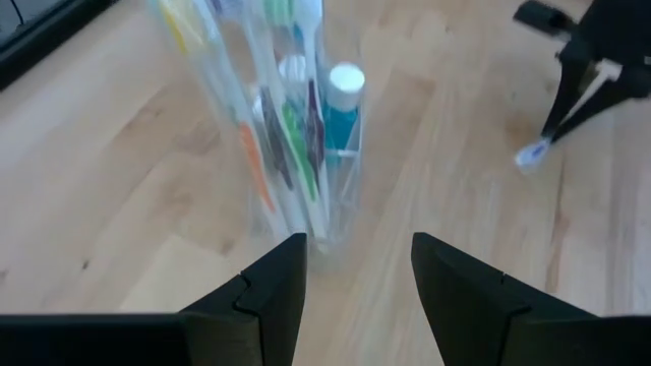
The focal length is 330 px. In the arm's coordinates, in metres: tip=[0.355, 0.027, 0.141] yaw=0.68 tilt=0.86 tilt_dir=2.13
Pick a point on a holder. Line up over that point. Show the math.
Holder: at (290, 132)
Spot straight below the gripper: (315, 310)
Offset right in the image ~ -0.024 m
Offset up in the image ~ 0.070 m
Image right, in the arm's axes = (cos(yaw), sin(yaw)) = (cos(0.68), sin(0.68)) = (0.778, 0.629)
Image up, in the arm's axes = (-sin(yaw), cos(yaw)) = (-0.629, 0.778)
Move = offset right * image right + offset up * image up = -0.024 * (0.778, 0.629) + 0.070 * (-0.629, 0.778) = (-0.063, 0.039) m
New position = tip + move = (0.355, 0.027) + (-0.063, 0.039) = (0.292, 0.066) m
Length of the move = sqrt((-0.063)**2 + 0.039**2) = 0.074 m
Lined up already (within 0.02 m)? 0.074 >= 0.02, so no
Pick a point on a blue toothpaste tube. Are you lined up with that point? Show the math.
Blue toothpaste tube: at (341, 102)
Spot straight below the gripper: (315, 310)
Offset right in the image ~ 0.006 m
Offset up in the image ~ 0.112 m
Image right, in the arm's axes = (cos(yaw), sin(yaw)) = (cos(0.68), sin(0.68)) = (0.778, 0.629)
Image up, in the arm's axes = (-sin(yaw), cos(yaw)) = (-0.629, 0.778)
Move = offset right * image right + offset up * image up = 0.006 * (0.778, 0.629) + 0.112 * (-0.629, 0.778) = (-0.066, 0.091) m
New position = tip + move = (0.355, 0.027) + (-0.066, 0.091) = (0.289, 0.118) m
Length of the move = sqrt((-0.066)**2 + 0.091**2) = 0.112 m
Lined up (within 0.02 m)? 0.112 >= 0.02, so no
